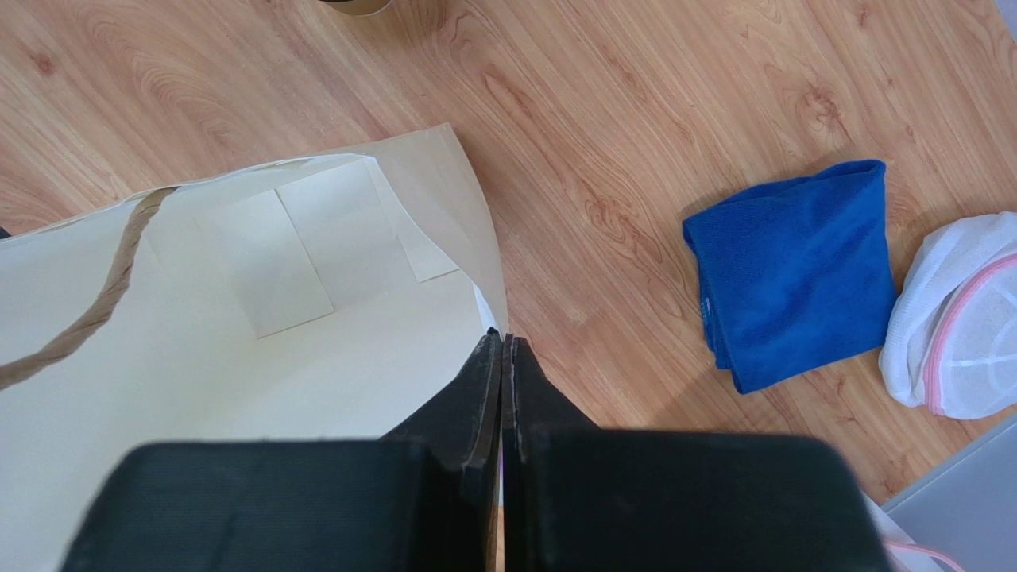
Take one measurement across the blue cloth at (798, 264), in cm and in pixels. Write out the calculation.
Physical span ≈ 16.2 cm
Edge pixels: (777, 182), (824, 364)
Span in pixels = √((824 - 777)² + (364 - 182)²) = 188 px
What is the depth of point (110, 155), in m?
0.383
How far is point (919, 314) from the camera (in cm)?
40.3
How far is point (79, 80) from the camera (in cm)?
37.0
